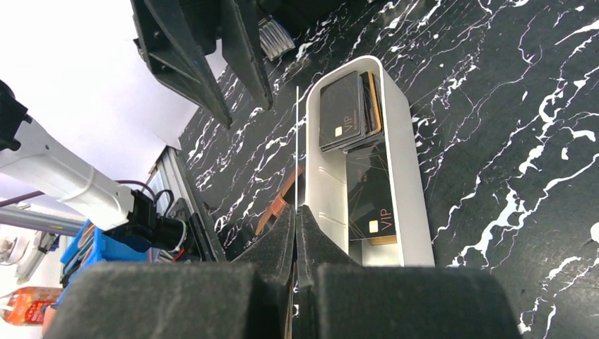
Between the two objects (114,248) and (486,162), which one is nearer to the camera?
(486,162)

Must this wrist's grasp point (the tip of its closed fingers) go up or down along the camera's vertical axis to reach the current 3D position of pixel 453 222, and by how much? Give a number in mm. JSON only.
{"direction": "down", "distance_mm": 29}

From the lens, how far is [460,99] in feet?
1.101

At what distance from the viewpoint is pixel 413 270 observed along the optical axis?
3.3 cm

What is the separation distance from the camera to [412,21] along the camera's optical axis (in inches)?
16.56

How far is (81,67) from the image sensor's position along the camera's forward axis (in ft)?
2.103

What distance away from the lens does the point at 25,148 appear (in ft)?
1.193

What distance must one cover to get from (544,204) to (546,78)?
0.123 m

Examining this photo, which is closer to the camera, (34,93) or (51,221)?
(34,93)

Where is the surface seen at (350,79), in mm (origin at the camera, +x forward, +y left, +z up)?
(357, -58, 109)

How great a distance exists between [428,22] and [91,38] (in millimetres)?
643

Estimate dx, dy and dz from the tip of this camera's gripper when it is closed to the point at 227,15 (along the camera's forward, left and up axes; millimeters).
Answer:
(78, 52, 136)

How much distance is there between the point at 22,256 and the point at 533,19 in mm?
1692

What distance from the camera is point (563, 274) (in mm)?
231

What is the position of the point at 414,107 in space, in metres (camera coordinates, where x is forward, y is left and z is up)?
(0.371, -0.140, 0.079)

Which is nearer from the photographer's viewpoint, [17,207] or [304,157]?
[304,157]

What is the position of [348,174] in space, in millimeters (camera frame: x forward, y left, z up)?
(326, -52, -2)

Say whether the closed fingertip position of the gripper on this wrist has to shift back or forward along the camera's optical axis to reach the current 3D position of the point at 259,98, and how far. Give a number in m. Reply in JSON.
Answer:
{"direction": "forward", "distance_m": 0.098}

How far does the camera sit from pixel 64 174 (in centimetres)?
41.1

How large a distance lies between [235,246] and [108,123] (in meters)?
0.482

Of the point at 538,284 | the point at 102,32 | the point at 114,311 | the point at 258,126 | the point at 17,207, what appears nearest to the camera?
the point at 114,311

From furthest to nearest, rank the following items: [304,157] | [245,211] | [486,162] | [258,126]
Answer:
[258,126], [245,211], [304,157], [486,162]

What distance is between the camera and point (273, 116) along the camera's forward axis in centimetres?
56.1

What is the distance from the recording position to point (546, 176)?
26.0cm

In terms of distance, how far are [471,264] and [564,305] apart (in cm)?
6.6

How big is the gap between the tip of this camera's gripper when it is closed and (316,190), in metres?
0.188

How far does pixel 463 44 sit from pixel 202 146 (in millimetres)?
556
